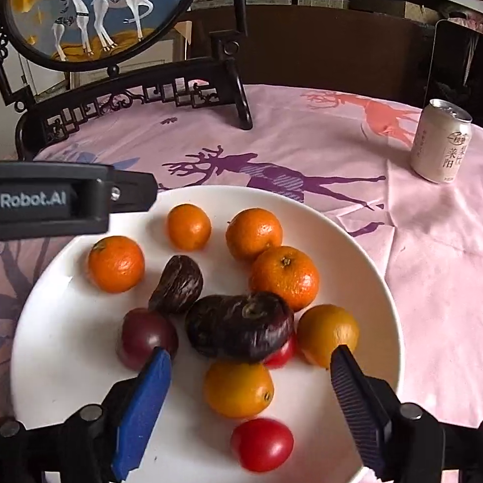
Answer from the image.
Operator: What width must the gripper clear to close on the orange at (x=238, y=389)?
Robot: 37 mm
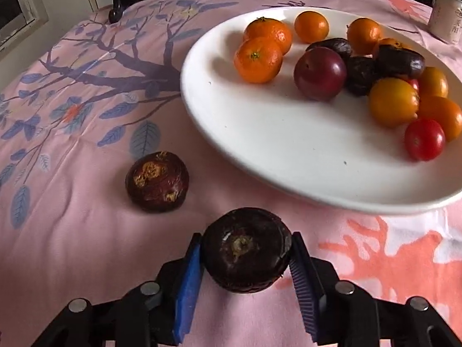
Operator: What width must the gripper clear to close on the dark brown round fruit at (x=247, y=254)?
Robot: 40 mm
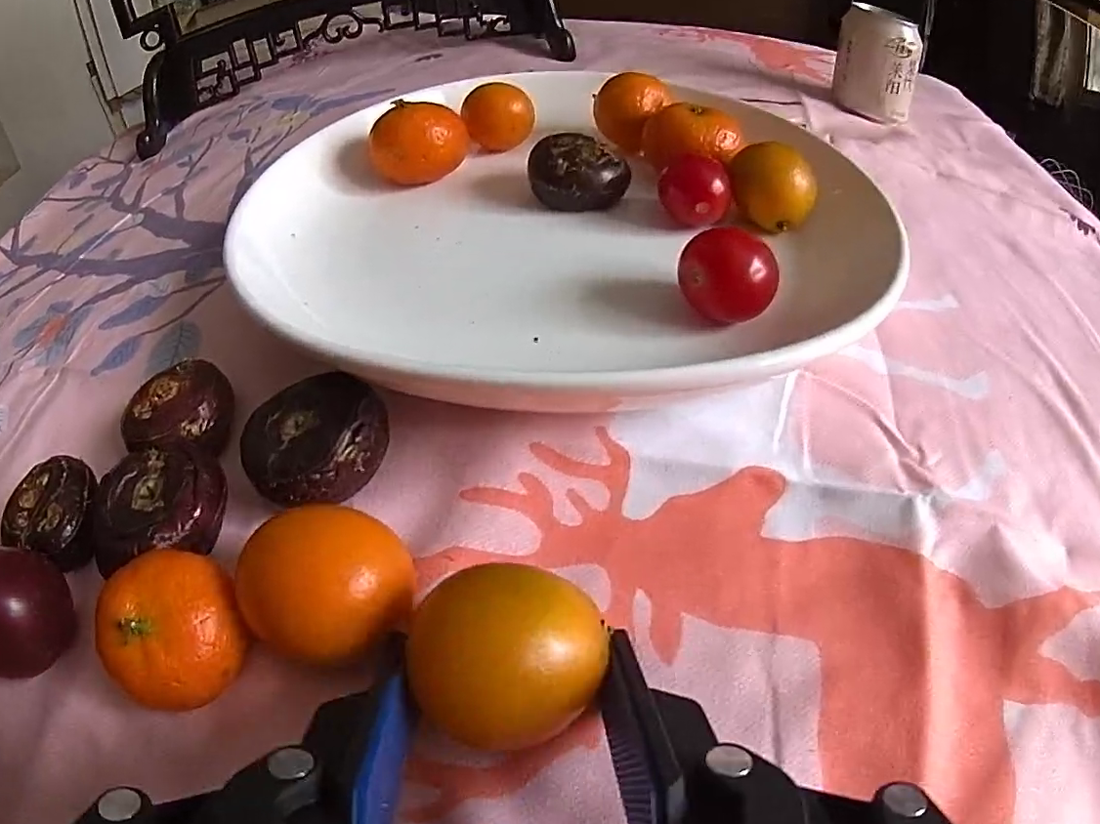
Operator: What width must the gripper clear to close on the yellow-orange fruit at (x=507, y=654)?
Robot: 37 mm
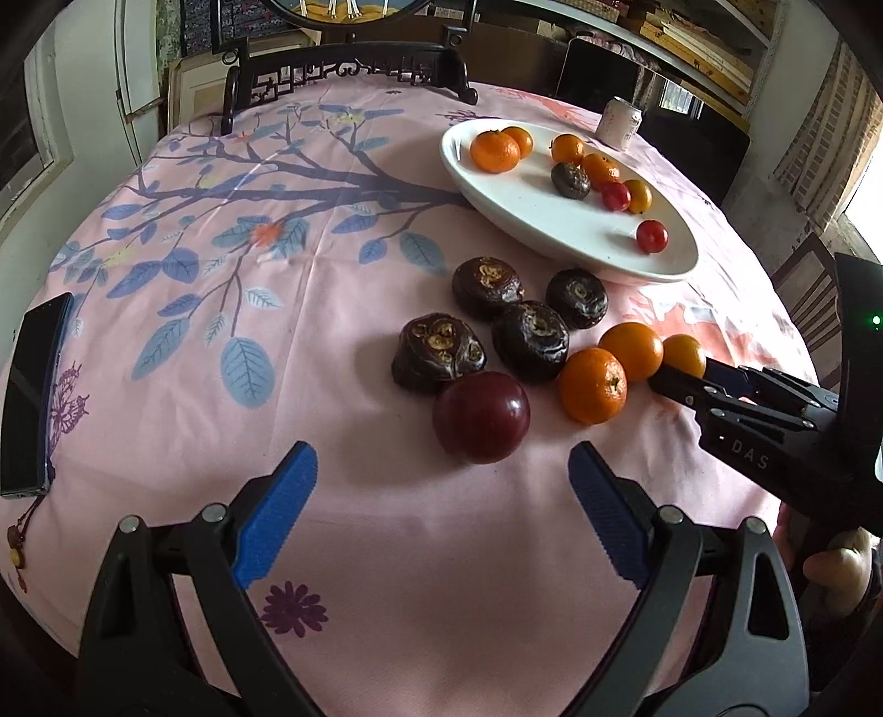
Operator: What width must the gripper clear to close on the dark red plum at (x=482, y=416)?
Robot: 39 mm
